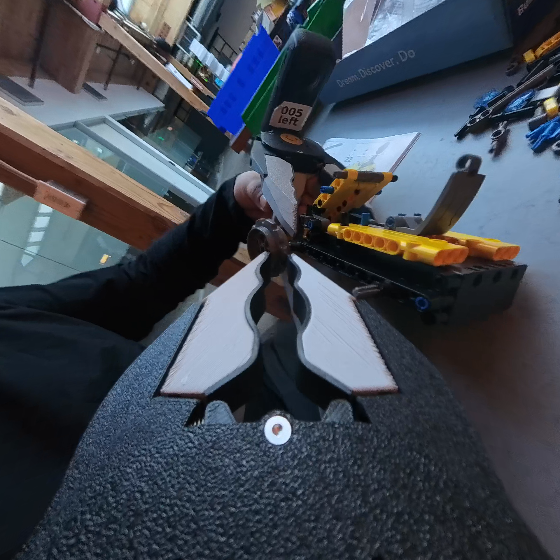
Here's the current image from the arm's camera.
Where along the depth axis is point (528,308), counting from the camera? Relative to the camera, point (528,308) sits at a depth of 11.9 centimetres.
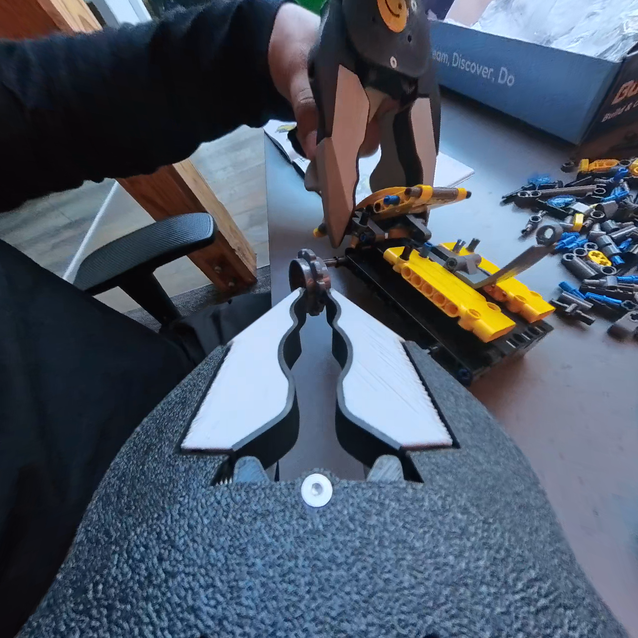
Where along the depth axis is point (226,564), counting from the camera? Relative to the camera, point (226,564) sits at a depth of 4.2 centimetres.
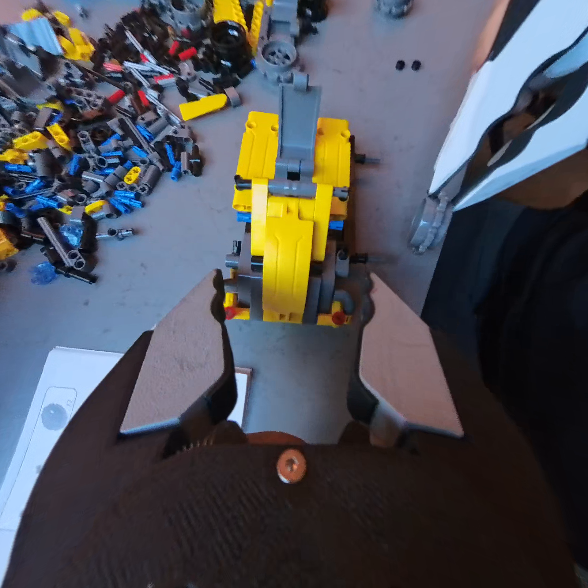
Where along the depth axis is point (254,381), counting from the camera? Relative to the camera, point (254,381) sits at a depth of 15.8 centimetres.
